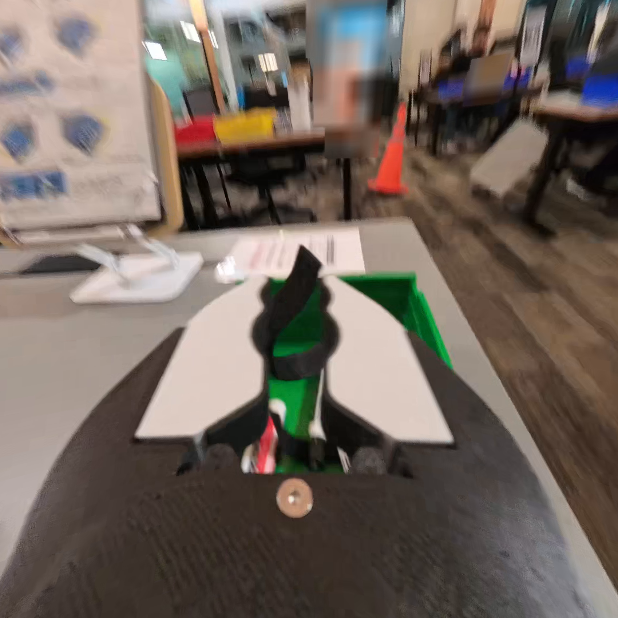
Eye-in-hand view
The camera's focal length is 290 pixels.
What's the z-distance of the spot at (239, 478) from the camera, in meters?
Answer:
~0.054 meters.
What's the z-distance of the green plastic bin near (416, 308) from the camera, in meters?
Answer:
~0.313 meters.
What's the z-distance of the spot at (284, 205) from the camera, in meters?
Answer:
~2.429 meters.
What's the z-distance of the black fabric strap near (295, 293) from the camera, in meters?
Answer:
~0.138 meters.
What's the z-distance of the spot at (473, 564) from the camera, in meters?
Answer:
~0.047 meters.
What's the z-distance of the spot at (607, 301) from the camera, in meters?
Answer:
~1.431 meters.
